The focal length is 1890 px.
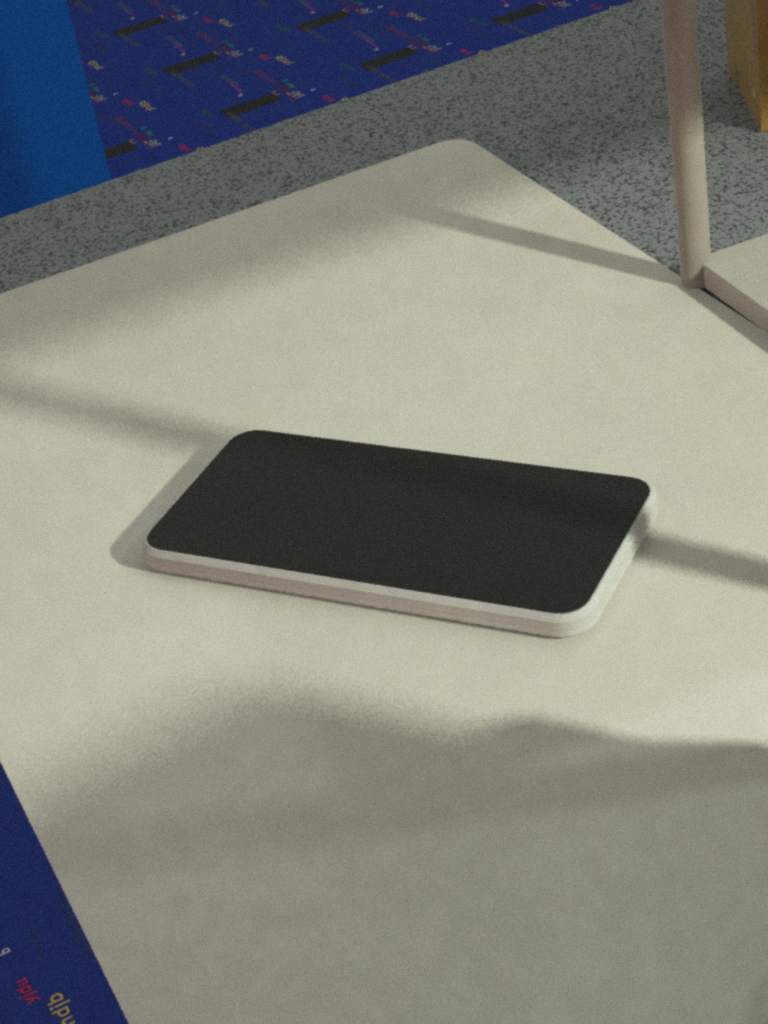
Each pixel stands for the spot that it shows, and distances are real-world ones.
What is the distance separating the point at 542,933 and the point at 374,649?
0.387 ft

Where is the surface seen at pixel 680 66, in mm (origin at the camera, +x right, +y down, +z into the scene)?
(97, -146, 622)

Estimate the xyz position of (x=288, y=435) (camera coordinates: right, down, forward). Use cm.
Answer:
(-3.1, -2.5, 61.4)

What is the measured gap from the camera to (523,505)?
56.1 cm

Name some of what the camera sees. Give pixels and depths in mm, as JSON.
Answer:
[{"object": "phone", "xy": [408, 530], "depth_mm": 560}]

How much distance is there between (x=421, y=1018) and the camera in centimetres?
41.9

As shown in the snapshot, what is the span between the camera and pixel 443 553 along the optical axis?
54.8 centimetres

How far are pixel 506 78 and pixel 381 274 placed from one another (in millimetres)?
187

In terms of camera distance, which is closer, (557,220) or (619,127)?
(557,220)

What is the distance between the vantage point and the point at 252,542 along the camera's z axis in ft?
1.86

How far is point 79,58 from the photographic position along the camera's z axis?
2207mm

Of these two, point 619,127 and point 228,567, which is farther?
point 619,127

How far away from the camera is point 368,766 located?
0.49 metres

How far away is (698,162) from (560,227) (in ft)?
0.30

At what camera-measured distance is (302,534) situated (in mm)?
566

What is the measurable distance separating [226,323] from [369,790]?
0.872ft

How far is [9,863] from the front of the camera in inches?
56.62

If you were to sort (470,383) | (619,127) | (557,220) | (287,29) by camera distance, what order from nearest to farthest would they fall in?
(470,383) < (557,220) < (619,127) < (287,29)
